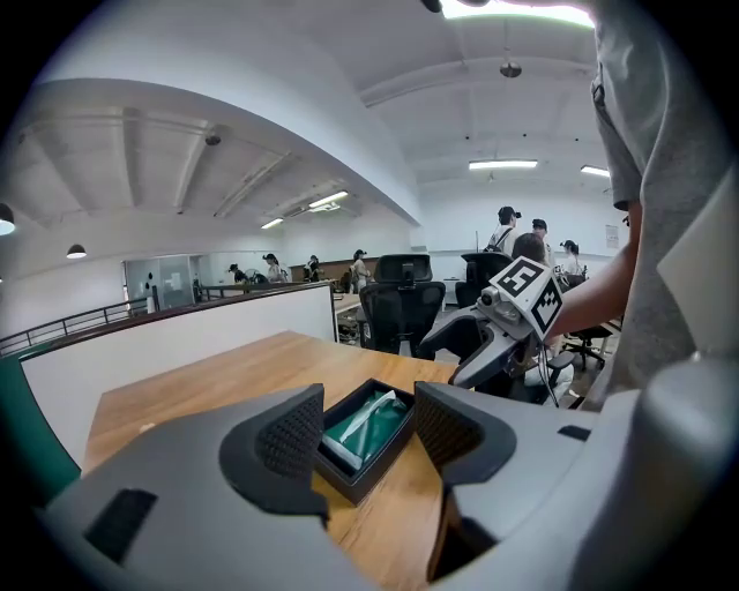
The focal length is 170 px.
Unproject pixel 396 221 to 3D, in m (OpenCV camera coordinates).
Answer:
(0.707, -1.947, 4.277)

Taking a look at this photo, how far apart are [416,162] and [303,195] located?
2.993 meters

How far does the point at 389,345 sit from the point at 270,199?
208.86 inches

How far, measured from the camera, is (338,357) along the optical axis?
0.676 m

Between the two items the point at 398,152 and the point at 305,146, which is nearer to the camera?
the point at 305,146

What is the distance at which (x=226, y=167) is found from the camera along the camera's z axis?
2.574 metres

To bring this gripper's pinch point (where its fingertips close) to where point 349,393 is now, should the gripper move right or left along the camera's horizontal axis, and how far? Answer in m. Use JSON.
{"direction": "left", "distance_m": 0.064}

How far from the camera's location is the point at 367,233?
15.069ft

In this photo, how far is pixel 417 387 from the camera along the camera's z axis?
0.088 m

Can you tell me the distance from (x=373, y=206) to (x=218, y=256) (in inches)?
185.64

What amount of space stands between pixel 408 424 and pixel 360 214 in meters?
5.033

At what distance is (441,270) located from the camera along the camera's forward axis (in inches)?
159.44

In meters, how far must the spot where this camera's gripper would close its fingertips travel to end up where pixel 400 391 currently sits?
0.268

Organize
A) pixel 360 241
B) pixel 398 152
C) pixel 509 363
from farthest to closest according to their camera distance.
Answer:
pixel 360 241 → pixel 398 152 → pixel 509 363

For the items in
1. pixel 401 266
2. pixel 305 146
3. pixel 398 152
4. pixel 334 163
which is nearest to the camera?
pixel 401 266

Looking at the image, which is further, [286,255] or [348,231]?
[286,255]

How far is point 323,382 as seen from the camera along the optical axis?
50.4 centimetres

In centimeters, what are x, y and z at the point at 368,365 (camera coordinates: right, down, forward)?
(-0.1, 25.0, 60.4)

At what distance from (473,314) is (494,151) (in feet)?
12.657

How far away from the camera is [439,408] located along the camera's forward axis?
6.4cm

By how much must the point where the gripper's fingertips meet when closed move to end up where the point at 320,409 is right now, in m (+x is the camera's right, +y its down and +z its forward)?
(-0.036, 0.011, -0.022)

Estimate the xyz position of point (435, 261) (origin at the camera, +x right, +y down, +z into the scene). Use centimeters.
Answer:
(163.0, -85.1, 407.4)

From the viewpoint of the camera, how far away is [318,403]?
0.085 meters

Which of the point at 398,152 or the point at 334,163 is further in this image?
the point at 398,152

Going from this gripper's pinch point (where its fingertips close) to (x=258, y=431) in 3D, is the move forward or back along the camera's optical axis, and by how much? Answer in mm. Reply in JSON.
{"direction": "back", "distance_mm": 63}

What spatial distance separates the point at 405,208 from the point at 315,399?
3467 mm

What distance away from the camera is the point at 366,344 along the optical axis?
1.283 m
